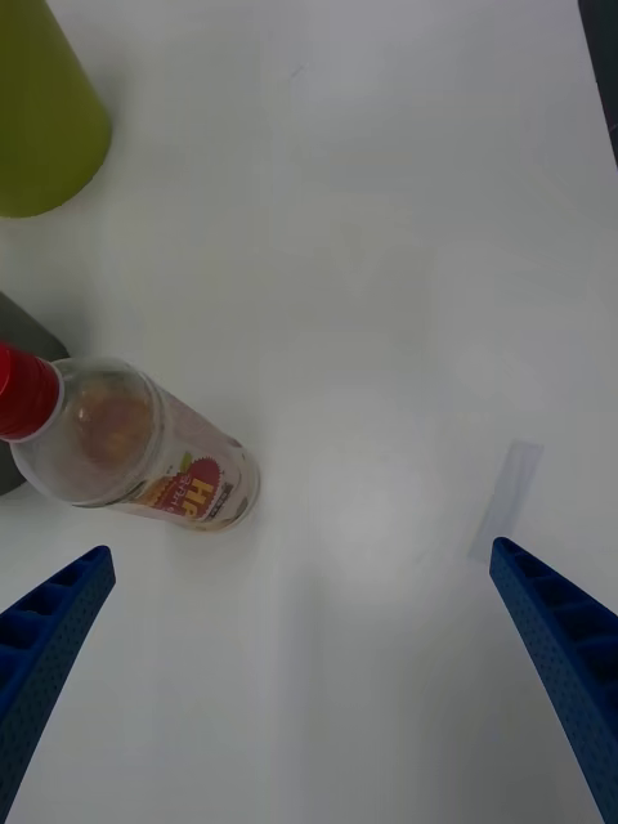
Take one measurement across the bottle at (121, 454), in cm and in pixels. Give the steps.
True span ≈ 6.0 cm
Edge pixels: (111, 506), (138, 370)
Span in pixels = √((138 - 111)² + (506 - 370)²) = 139 px
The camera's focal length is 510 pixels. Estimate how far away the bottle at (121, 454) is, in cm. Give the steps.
Depth = focal length · true span / span in pixels = 510 · 6.0 / 139 = 22.0 cm
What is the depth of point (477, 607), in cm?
30.2
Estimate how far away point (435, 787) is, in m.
0.280
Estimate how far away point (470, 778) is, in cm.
27.8
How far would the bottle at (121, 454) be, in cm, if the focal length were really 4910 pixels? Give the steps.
Depth = focal length · true span / span in pixels = 4910 · 6.0 / 139 = 211.9 cm
